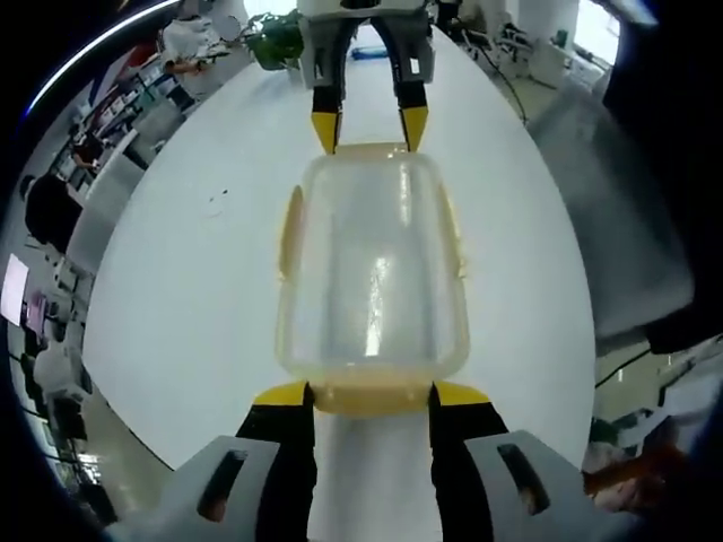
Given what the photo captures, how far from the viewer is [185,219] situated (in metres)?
0.369

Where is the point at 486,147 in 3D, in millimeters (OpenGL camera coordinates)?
(205, 216, -341)

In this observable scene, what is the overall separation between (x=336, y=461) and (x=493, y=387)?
0.604 ft

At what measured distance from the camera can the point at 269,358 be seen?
0.813ft

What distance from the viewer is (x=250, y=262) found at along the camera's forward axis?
0.993 ft

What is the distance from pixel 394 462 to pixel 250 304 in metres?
0.253

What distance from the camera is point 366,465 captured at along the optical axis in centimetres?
18.9

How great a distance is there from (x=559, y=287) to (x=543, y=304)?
3.9cm

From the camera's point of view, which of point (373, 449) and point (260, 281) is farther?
point (260, 281)

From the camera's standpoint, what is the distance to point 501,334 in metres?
0.227

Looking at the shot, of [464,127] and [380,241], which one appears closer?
[380,241]

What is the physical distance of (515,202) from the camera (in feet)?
0.952

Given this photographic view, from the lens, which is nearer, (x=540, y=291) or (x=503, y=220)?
(x=540, y=291)

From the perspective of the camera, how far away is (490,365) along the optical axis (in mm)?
216

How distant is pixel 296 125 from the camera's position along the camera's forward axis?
1.414 ft

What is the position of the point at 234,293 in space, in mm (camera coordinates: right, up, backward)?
(-181, -30, -287)

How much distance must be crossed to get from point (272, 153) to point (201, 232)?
7.94 inches
